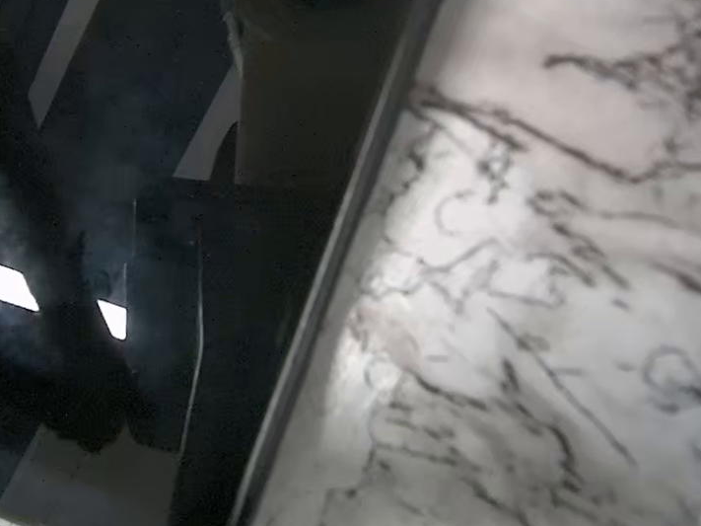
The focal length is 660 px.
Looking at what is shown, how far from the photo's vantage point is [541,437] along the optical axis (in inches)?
3.49

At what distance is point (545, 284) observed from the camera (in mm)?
84

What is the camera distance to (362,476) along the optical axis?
3.82 inches

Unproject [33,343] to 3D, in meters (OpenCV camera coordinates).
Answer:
(-0.046, 0.011, 0.089)

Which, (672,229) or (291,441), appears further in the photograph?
(291,441)

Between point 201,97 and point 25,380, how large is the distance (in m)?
0.047

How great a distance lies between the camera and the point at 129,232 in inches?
3.40

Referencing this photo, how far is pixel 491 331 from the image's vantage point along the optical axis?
0.087 metres

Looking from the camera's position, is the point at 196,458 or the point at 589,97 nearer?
the point at 589,97

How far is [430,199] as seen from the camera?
84mm

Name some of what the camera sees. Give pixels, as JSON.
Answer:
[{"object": "glossy screen", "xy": [6, 92]}]

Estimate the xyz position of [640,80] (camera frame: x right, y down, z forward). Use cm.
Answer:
(2.9, -1.8, 7.5)

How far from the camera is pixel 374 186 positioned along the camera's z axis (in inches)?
3.38

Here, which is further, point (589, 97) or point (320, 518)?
point (320, 518)

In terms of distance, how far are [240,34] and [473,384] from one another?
50 millimetres

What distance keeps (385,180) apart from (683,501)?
0.047m

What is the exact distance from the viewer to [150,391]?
0.094m
